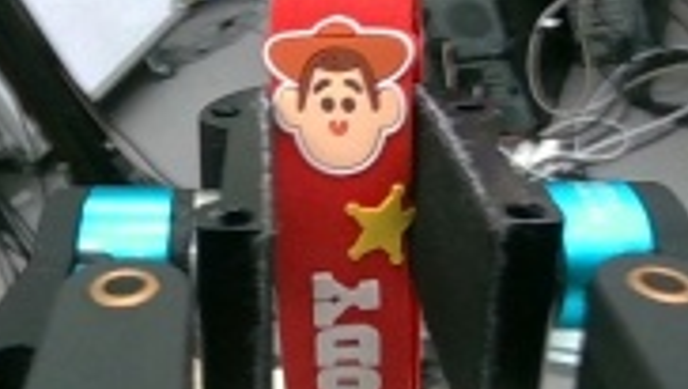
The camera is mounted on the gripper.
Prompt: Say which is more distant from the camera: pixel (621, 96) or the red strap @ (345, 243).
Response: pixel (621, 96)

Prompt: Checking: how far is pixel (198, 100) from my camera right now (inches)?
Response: roughly 84.1 inches

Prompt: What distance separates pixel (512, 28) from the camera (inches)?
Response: roughly 55.5 inches

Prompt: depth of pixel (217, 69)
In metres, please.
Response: roughly 2.213 metres

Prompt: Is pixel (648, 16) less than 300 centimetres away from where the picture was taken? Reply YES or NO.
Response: YES

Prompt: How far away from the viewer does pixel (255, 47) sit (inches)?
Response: roughly 87.8 inches

